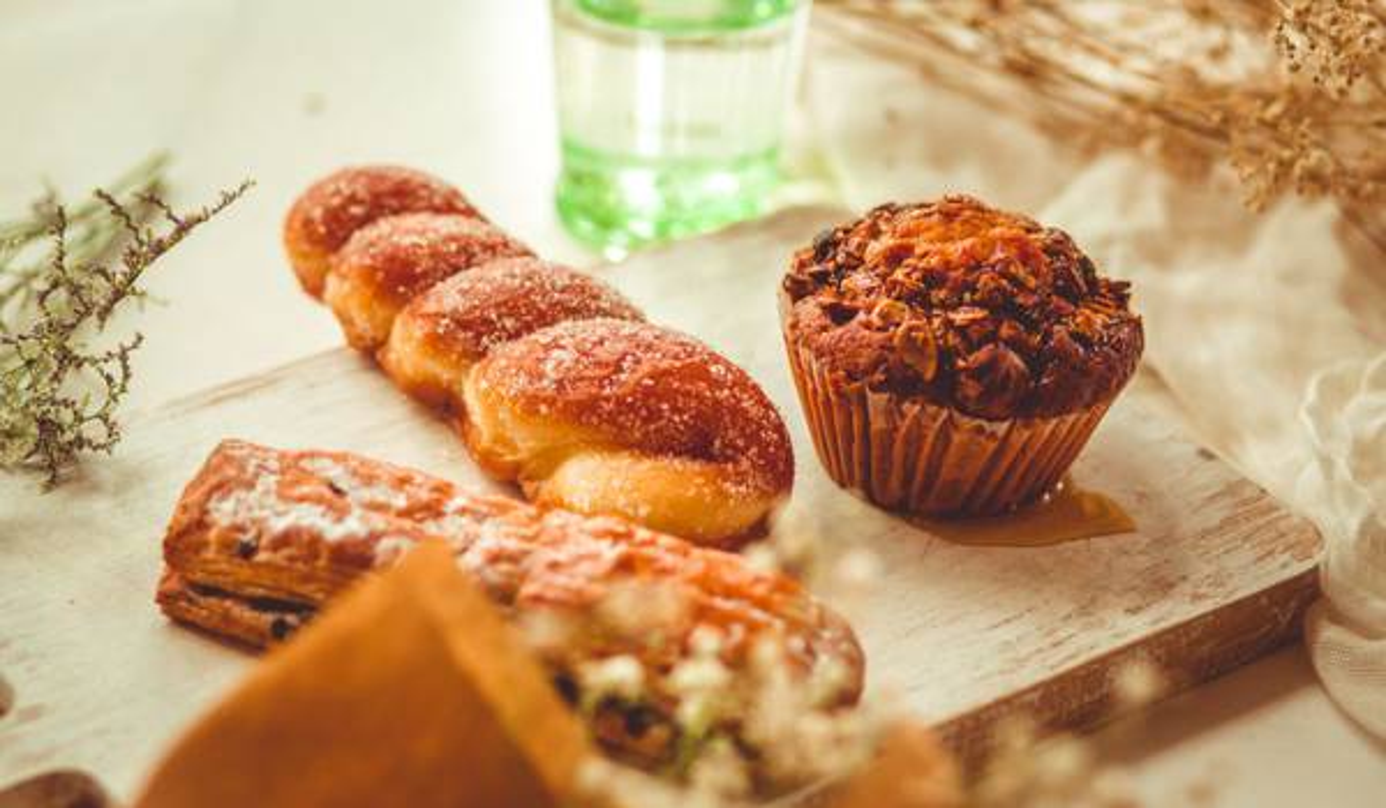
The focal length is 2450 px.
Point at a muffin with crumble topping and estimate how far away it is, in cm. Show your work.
Position in the image: (952, 354)
Edges: (786, 335), (1133, 372)
Size in the image = √((1133 − 786)² + (372 − 335)²) = 349 px
Actual size ≈ 7.6 cm
Distance = focal length × actual size ÷ size in the image = 2450 × 7.6 ÷ 349 = 53.4 cm
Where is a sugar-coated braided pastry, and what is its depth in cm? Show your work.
Position in the image: (553, 372)
Edges: (294, 215), (775, 506)
Size in the image = √((775 − 294)² + (506 − 215)²) = 562 px
Actual size ≈ 12.4 cm
Distance = focal length × actual size ÷ size in the image = 2450 × 12.4 ÷ 562 = 54.1 cm
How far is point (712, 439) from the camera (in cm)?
52.6
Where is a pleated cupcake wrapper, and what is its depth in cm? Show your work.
Position in the image: (934, 446)
Edges: (809, 423), (1063, 472)
Size in the image = √((1063 − 809)² + (472 − 423)²) = 259 px
Actual size ≈ 5.7 cm
Distance = focal length × actual size ÷ size in the image = 2450 × 5.7 ÷ 259 = 53.9 cm
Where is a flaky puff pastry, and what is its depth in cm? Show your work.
Position in the image: (518, 559)
Edges: (172, 518), (851, 636)
Size in the image = √((851 − 172)² + (636 − 518)²) = 689 px
Actual size ≈ 13.7 cm
Distance = focal length × actual size ÷ size in the image = 2450 × 13.7 ÷ 689 = 48.7 cm
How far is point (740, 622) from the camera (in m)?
0.47
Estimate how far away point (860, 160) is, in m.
0.71
